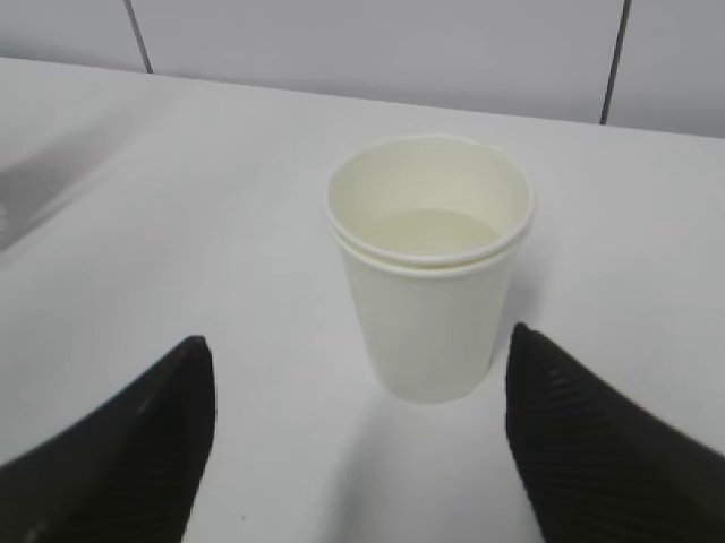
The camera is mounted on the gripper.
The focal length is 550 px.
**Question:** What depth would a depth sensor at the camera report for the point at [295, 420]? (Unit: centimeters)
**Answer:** 23.4 centimetres

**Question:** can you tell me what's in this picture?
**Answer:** a white cup stands on a pale surface, with two dark, blurry gripper fingers reaching in from the bottom corners and a bit of something grey at the left edge.

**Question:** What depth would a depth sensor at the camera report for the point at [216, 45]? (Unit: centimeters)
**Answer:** 48.8 centimetres

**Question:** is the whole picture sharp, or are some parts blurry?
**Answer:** it's a bit soft overall, and the dark shapes along the bottom are clearly blurry.

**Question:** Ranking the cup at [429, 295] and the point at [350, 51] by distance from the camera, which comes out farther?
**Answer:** The point at [350, 51]

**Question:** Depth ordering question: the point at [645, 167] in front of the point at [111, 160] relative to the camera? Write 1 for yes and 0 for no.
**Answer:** 1

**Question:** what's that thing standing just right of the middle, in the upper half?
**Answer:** that's a plain white cup.

